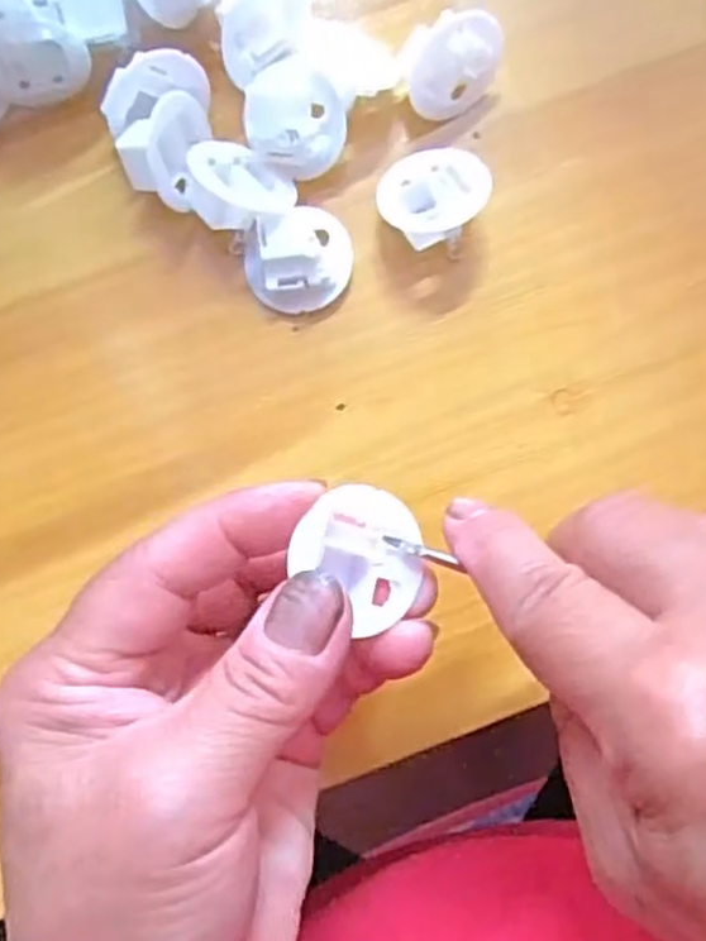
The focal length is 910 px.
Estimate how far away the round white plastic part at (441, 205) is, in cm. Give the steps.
Edges: (472, 152), (397, 230)
Physical size ≈ 3.3 cm
Size in pixels = √((472 − 397)² + (230 − 152)²) = 108 px
Distance = focal length × physical size / size in pixels = 910 × 3.3 / 108 = 27.8 cm
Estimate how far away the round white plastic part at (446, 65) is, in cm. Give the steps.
Edges: (448, 11), (448, 120)
Physical size ≈ 3.3 cm
Size in pixels = 120 − 11 = 109 px
Distance = focal length × physical size / size in pixels = 910 × 3.3 / 109 = 27.6 cm
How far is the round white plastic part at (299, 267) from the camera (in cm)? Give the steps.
Edges: (243, 258), (354, 258)
Physical size ≈ 3.4 cm
Size in pixels = 354 − 243 = 111 px
Distance = focal length × physical size / size in pixels = 910 × 3.4 / 111 = 27.9 cm
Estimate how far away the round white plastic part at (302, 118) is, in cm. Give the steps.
Edges: (295, 54), (295, 180)
Physical size ≈ 3.8 cm
Size in pixels = 180 − 54 = 126 px
Distance = focal length × physical size / size in pixels = 910 × 3.8 / 126 = 27.4 cm
